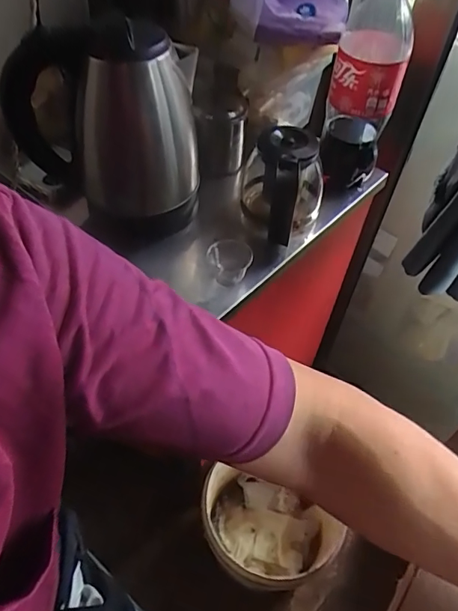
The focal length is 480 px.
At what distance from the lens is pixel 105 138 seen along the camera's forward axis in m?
0.539

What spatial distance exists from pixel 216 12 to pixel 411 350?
1.006 m

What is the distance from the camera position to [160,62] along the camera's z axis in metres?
0.494

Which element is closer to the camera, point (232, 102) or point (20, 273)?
point (20, 273)

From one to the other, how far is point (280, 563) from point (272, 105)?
86.9 cm

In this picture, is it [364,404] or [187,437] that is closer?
[187,437]

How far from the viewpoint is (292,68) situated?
59.3 cm

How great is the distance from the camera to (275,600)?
1.000 m

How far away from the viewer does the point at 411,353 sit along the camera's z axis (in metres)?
1.321

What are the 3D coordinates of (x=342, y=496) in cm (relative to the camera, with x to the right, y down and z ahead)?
(7.5, 12.5, 31.6)

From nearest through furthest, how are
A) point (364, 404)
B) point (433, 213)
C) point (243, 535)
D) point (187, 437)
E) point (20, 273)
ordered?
1. point (20, 273)
2. point (187, 437)
3. point (364, 404)
4. point (433, 213)
5. point (243, 535)

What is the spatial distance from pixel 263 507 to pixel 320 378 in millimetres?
814

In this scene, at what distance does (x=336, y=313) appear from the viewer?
1179 mm

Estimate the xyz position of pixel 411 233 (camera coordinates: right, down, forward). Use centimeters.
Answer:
(42.7, -16.9, 112.8)

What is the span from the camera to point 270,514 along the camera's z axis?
40.96 inches

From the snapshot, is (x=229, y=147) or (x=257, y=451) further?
(x=229, y=147)

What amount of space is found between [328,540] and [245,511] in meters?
0.236

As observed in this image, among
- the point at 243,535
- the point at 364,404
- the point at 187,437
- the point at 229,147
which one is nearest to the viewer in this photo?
the point at 187,437

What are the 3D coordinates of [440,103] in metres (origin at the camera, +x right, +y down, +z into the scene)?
(0.357, -0.341, 0.813)

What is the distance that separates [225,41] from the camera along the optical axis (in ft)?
2.048

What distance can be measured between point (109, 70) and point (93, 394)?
1.174 feet

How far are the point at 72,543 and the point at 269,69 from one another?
1.918 feet

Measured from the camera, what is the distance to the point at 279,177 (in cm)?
55.5
